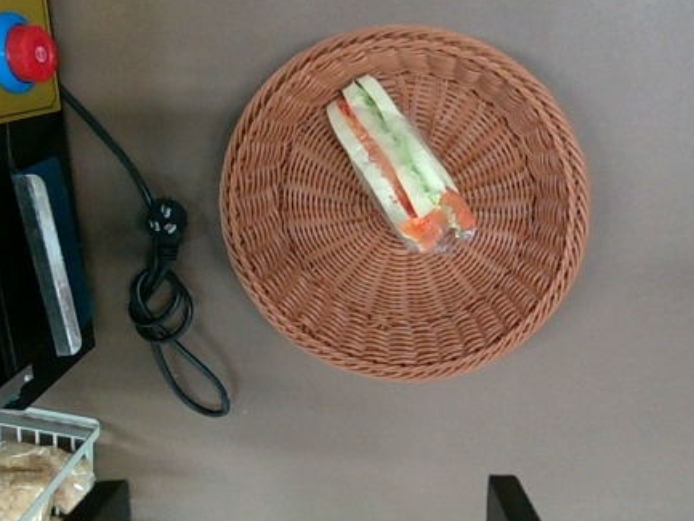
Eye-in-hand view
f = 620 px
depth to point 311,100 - 50.7 centimetres
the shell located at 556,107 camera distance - no shell in this image
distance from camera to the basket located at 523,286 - 52.0 centimetres
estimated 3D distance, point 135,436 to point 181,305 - 16.8 centimetres
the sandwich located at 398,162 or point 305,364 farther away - point 305,364
